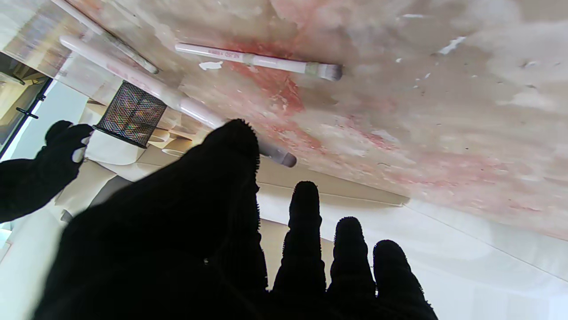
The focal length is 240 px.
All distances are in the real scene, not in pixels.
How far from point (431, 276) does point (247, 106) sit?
1.337 ft

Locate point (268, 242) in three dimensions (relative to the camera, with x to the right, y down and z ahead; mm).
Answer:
(-41, 171, 528)

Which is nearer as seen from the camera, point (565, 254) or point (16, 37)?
point (565, 254)

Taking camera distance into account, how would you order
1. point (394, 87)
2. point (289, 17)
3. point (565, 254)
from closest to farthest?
point (289, 17) → point (394, 87) → point (565, 254)

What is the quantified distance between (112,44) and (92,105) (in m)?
0.786

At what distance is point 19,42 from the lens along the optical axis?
0.436 m

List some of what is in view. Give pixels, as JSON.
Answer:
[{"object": "long brush", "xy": [146, 87]}]

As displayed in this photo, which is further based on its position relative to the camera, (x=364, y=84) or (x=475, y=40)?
(x=364, y=84)

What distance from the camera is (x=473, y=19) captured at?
0.110 metres

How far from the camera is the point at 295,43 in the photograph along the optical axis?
0.564ft

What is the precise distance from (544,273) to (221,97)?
0.564 m

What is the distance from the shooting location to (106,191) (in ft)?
2.527

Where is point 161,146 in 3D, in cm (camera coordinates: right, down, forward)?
(-41.8, -5.8, 80.3)

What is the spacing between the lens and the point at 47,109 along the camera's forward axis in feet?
3.943

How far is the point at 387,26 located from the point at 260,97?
0.569 feet

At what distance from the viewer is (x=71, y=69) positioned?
49.7 cm

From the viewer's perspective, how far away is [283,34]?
0.549 feet

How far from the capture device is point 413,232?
45.2 cm
